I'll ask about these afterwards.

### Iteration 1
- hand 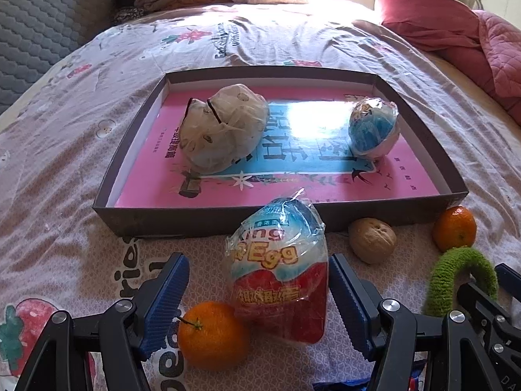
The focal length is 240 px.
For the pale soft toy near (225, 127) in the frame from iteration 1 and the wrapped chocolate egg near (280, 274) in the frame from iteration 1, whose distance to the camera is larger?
The pale soft toy

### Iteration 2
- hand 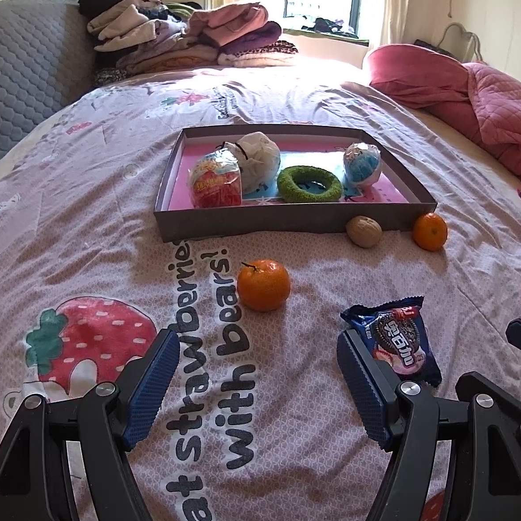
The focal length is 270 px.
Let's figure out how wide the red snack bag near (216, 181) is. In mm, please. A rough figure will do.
Around 48 mm

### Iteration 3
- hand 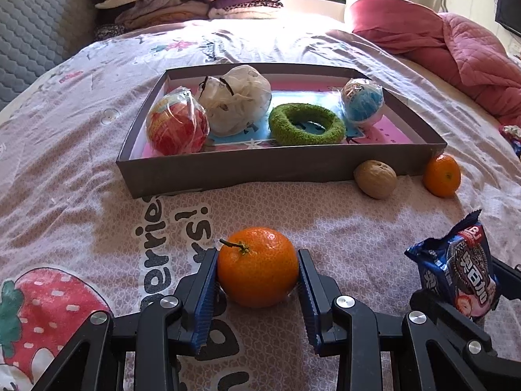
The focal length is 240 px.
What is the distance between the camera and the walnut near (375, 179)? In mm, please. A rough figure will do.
Around 165 mm
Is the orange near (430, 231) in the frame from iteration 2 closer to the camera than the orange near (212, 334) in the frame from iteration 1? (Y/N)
N
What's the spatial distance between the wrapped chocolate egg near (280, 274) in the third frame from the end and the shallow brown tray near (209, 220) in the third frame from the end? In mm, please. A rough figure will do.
Around 69 mm
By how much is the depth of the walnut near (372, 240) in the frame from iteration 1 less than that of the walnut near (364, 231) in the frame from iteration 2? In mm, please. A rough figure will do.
98 mm
